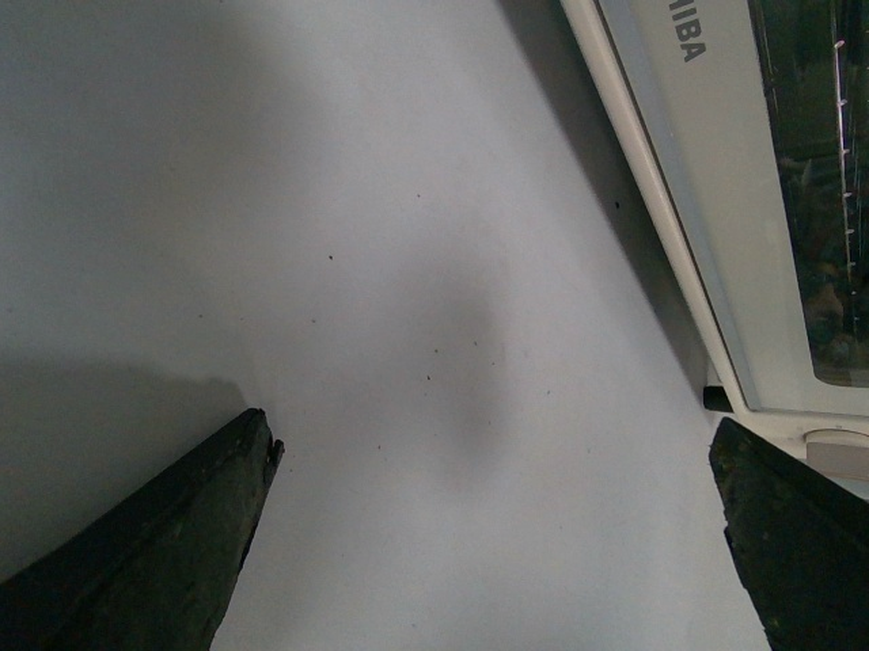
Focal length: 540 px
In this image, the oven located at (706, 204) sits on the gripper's right.
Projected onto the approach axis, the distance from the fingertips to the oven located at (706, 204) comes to 0.11 meters.
